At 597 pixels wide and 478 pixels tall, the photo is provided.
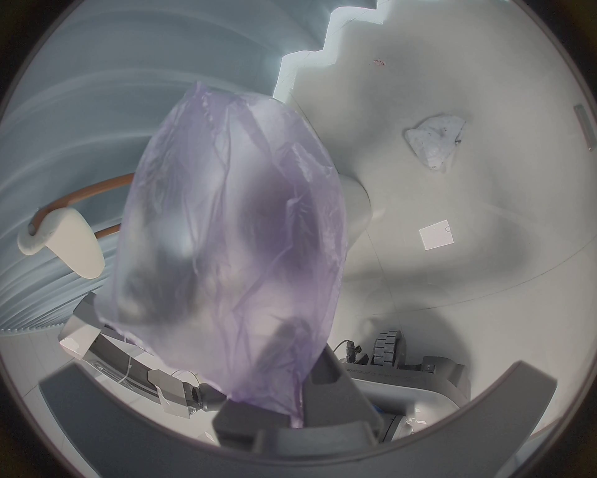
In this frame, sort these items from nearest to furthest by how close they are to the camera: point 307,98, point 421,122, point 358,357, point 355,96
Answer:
1. point 421,122
2. point 355,96
3. point 307,98
4. point 358,357

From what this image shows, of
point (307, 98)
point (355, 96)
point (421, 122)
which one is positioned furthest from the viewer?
point (307, 98)

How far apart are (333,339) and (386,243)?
443 mm

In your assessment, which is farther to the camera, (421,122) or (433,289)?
(433,289)

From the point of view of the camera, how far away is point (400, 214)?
0.330 meters

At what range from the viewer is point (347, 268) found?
1.495 feet

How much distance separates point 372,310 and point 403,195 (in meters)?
0.334

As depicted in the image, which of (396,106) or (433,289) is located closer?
(396,106)

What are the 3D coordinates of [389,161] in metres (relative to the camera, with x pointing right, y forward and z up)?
(0.208, 0.312, 0.176)

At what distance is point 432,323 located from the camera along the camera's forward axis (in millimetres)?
328

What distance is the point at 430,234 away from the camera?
0.979 ft

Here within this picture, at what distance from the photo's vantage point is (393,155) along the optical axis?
302 mm

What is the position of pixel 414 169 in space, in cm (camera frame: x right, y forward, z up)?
(25.2, 28.5, 15.1)

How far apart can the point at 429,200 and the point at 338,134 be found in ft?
0.887

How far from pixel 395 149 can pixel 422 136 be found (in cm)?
7.8

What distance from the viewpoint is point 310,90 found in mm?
360

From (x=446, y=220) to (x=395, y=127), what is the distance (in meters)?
0.230

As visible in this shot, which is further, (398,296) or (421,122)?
(398,296)

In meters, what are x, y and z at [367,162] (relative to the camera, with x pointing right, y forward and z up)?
(0.167, 0.343, 0.182)

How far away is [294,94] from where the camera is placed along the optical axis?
39.1cm

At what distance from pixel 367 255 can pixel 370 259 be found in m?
0.012

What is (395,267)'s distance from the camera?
0.369 metres

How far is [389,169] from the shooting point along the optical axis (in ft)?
1.042
